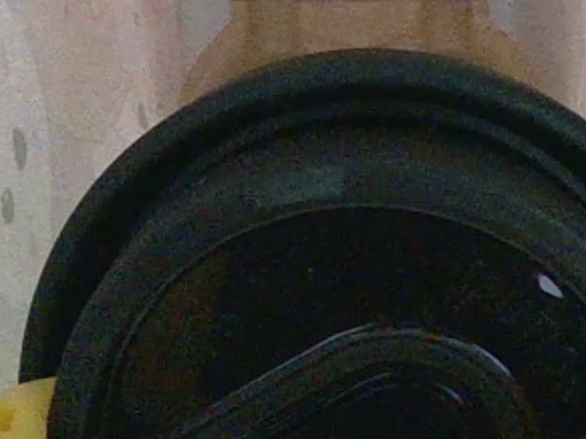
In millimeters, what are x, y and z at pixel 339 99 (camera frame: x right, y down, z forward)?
(6, -14, 92)

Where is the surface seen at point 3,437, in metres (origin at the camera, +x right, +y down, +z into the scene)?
(-0.028, 0.021, 0.084)

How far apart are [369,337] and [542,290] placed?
0.02 metres

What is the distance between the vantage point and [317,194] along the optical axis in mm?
80

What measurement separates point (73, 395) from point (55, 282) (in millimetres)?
20

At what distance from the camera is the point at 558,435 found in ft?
0.27

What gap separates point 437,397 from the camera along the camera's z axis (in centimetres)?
8.2

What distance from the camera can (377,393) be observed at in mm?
84

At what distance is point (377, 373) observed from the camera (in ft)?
0.27

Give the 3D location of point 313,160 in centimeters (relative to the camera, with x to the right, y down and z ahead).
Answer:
(0.2, -0.6, 8.2)

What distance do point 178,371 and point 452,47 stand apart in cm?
14.7

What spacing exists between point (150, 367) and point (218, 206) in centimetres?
1.9

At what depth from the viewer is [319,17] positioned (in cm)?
20.8

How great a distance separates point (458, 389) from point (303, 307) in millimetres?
18

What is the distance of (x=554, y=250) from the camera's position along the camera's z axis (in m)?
0.08

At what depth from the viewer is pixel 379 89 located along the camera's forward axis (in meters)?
0.09

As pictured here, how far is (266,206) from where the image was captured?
8.1 centimetres
